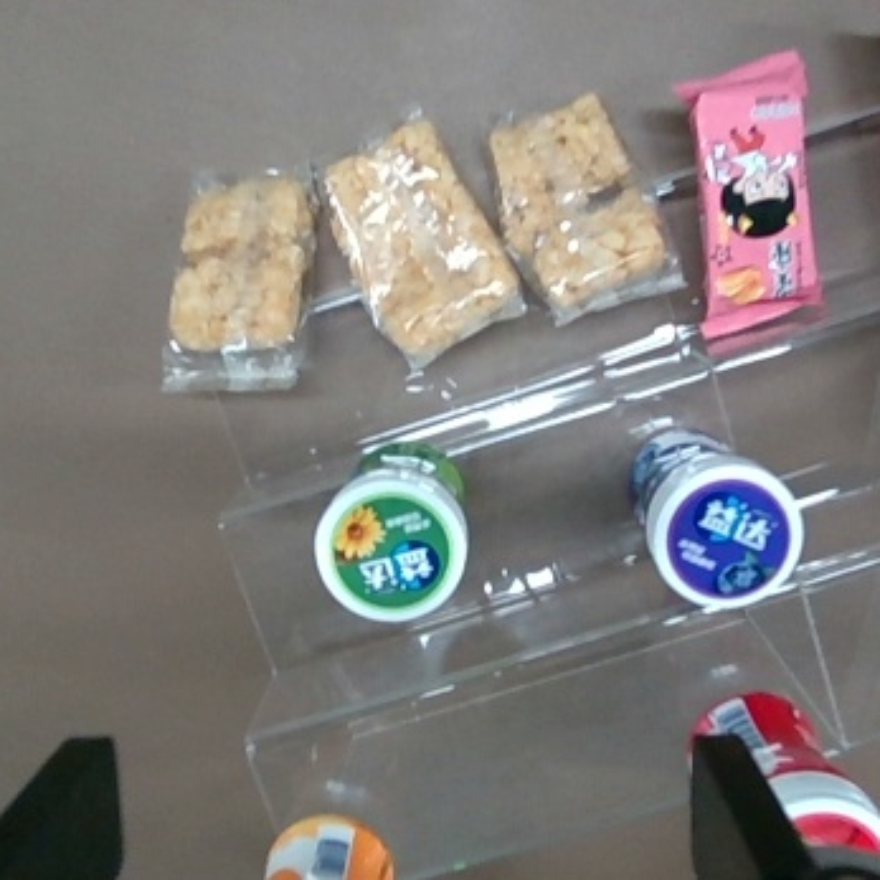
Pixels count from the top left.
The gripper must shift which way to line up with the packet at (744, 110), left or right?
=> Should be right.
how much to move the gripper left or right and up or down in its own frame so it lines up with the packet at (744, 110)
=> It's 0.128 meters right and 0.150 meters up in the gripper's frame.
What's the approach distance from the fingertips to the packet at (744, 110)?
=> The packet at (744, 110) is 0.301 meters ahead.
